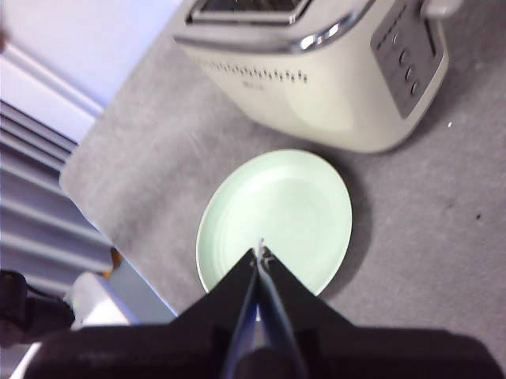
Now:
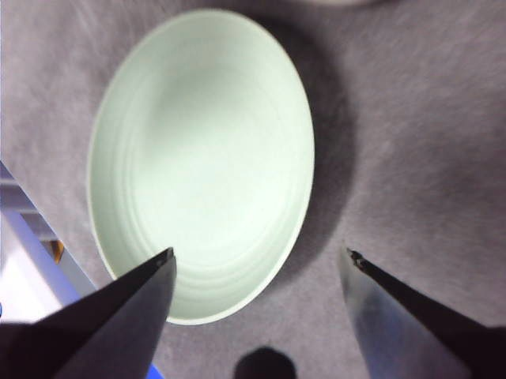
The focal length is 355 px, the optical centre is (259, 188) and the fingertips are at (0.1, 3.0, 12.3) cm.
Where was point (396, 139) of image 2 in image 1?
[393, 216]
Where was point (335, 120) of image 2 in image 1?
[360, 207]
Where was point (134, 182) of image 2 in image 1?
[226, 243]
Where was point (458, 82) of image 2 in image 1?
[423, 191]
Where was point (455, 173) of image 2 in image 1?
[423, 233]
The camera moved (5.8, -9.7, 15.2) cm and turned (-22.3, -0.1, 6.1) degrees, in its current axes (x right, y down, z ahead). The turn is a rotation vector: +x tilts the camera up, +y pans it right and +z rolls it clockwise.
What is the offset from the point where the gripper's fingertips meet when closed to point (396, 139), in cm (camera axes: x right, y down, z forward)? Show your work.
Same point in image 1: (393, 216)
Lens distortion: small
With the camera's turn undone = (393, 216) rotated by (22.3, 0.1, -6.1) degrees = (396, 59)
Parallax in y = 59 - 139 = -80 px
Pixels from centre = 59 - 188 = -129 px
Depth = (focal length × move down - pixels from centre × move ahead) / parallax = (355 × (-9.7) - (-129) × 15.2) / (-80) = (-3443.5 - (-1960.8)) / (-80) = -1482.7 / (-80) = 18.5 cm
Right of the camera = (x - centre x) × depth / focal length = (396 - 259) × 18.5 / 355 = 7.1 cm
Down from the camera = (y - centre y) × depth / focal length = (139 - 188) × 18.5 / 355 = -2.6 cm
Offset = (right, down, depth) - fingertips = (7.1, -2.6, 18.5) - (0.1, 3.0, 12.3) = (7.0, -5.6, 6.2) cm
Would closing now pinch that exact spot? no
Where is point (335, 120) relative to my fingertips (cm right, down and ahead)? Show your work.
Same point in image 1: (360, 207)
Lens distortion: small
With the camera's turn undone = (360, 207) rotated by (22.3, 0.1, -6.1) degrees = (361, 52)
Parallax in y = 52 - 120 = -68 px
Pixels from centre = 52 - 188 = -136 px
Depth = (focal length × move down - pixels from centre × move ahead) / parallax = (355 × (-9.7) - (-136) × 15.2) / (-68) = (-3443.5 - (-2067.2)) / (-68) = -1376.3 / (-68) = 20.2 cm
Right of the camera = (x - centre x) × depth / focal length = (335 - 259) × 20.2 / 355 = 4.3 cm
Down from the camera = (y - centre y) × depth / focal length = (120 - 188) × 20.2 / 355 = -3.9 cm
Offset = (right, down, depth) - fingertips = (4.3, -3.9, 20.2) - (0.1, 3.0, 12.3) = (4.2, -6.9, 7.9) cm
Would closing now pinch that exact spot? no
